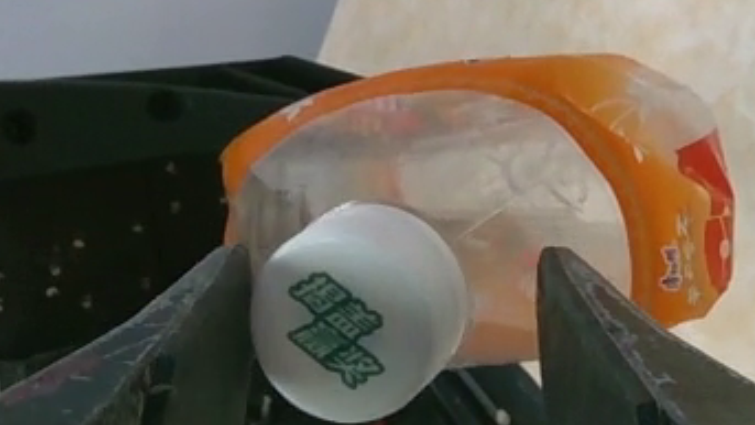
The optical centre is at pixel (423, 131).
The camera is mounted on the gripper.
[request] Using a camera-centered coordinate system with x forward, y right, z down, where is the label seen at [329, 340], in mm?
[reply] (137, -14, 30)
